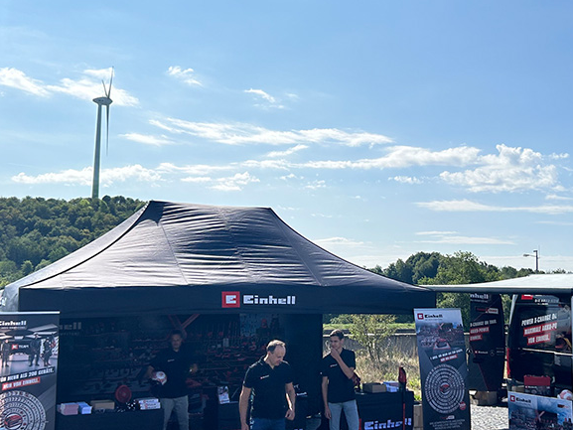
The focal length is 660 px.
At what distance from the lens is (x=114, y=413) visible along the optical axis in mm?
8217

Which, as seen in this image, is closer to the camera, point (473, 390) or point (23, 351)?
point (23, 351)

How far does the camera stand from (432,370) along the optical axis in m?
9.35

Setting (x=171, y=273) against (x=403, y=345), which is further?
(x=403, y=345)

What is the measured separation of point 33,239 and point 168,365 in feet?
99.8

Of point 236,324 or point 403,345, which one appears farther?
point 403,345

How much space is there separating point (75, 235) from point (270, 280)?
2846 centimetres

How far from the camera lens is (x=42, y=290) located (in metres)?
8.06

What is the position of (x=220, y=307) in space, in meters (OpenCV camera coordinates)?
(-0.84, 1.21, 8.72)

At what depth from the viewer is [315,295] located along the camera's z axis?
9187 millimetres

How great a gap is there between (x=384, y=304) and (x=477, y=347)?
477 centimetres

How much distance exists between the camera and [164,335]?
1123 centimetres

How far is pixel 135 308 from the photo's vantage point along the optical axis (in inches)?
331

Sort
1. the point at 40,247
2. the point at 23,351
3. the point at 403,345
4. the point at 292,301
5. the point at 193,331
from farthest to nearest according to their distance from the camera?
the point at 40,247
the point at 403,345
the point at 193,331
the point at 292,301
the point at 23,351

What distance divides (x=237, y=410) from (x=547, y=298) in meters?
6.61

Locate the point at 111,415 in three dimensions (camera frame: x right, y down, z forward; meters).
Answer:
(-2.08, 2.42, 8.20)

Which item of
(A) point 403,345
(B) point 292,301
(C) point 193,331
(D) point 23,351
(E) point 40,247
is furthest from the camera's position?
(E) point 40,247

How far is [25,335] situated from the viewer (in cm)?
771

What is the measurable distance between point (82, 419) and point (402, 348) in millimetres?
16045

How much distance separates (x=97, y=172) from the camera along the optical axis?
5741cm

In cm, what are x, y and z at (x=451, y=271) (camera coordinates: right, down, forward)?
(721, 249, 2813)

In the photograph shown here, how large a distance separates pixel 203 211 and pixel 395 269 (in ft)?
123

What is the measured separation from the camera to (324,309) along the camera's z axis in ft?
30.3
